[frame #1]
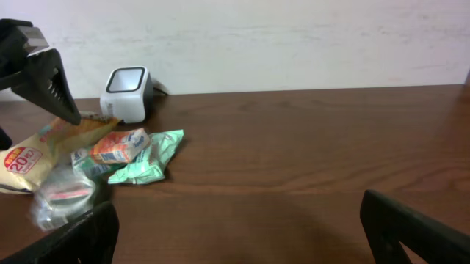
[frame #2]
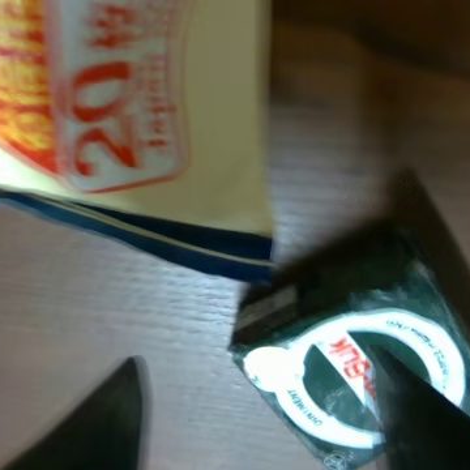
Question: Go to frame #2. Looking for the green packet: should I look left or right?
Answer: Right

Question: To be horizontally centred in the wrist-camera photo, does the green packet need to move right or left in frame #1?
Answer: Right

